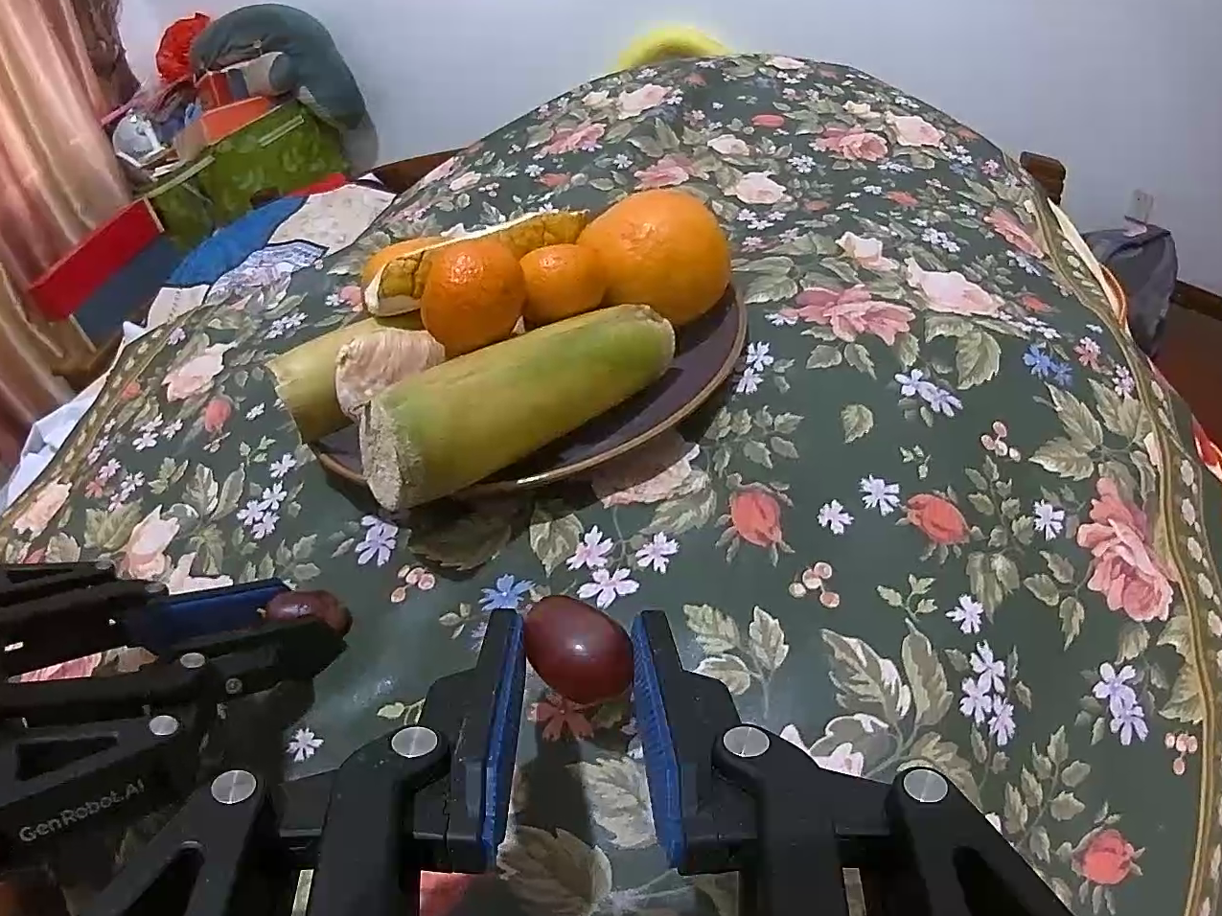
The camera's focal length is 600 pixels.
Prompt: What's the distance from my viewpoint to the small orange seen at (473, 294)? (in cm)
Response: 17.2 centimetres

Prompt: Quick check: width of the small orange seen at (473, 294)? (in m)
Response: 0.034 metres

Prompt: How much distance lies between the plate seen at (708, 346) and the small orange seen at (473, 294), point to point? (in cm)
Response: 9.5 centimetres

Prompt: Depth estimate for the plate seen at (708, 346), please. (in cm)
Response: 22.0 centimetres

